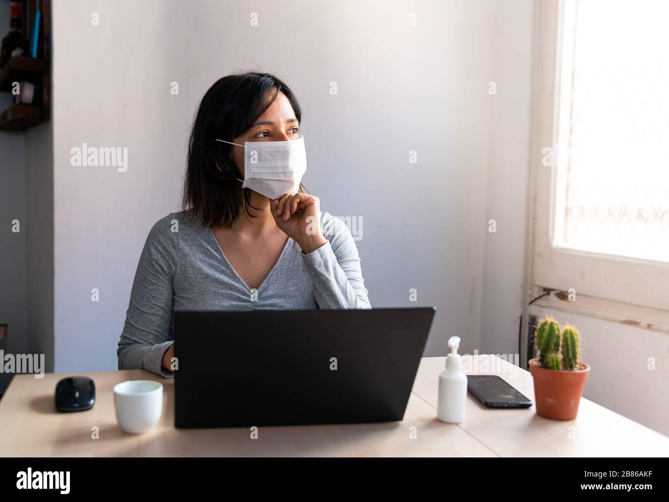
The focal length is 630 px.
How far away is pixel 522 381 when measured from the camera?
4.63 feet

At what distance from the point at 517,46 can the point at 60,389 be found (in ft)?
7.25

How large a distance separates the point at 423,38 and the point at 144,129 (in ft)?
3.99

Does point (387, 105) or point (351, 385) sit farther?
point (387, 105)

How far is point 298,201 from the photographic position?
5.45ft

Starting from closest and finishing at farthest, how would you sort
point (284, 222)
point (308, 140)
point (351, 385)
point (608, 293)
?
point (351, 385)
point (284, 222)
point (608, 293)
point (308, 140)

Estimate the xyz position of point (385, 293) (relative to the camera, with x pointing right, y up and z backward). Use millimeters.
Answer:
(219, -185, -2690)

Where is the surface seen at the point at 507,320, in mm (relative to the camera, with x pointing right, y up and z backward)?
(738, -296, -2664)

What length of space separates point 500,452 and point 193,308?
0.92 metres

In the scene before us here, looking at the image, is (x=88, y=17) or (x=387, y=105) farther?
(x=387, y=105)

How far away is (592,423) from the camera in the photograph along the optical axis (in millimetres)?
1155

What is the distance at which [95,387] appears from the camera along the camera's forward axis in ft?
3.97

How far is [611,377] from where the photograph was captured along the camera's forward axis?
2.14 metres

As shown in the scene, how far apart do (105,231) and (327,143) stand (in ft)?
3.05

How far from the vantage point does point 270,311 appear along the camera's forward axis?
96cm

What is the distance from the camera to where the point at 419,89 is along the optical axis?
8.74ft

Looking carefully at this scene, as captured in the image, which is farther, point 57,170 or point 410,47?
point 410,47

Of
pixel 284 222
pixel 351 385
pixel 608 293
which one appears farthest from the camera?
pixel 608 293

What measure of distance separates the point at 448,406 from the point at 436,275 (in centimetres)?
165

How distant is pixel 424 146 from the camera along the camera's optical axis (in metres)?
2.69

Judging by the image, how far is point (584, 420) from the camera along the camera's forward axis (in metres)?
1.17

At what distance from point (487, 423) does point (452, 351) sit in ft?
0.47

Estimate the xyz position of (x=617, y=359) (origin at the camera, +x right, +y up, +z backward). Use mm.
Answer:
(959, -366, -2121)
